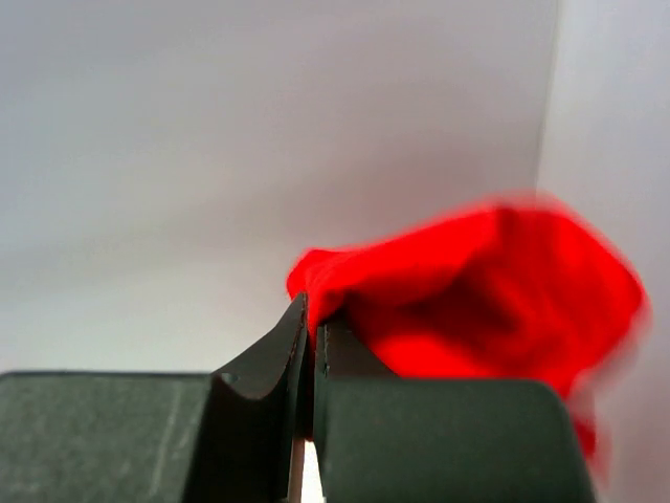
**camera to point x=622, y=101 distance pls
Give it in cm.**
Approx. 24.6 centimetres.

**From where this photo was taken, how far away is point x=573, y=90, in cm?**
Approx. 29.3 centimetres.

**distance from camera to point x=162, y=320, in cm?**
Approx. 47.9 centimetres.

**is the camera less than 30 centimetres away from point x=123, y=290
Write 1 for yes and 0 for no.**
0

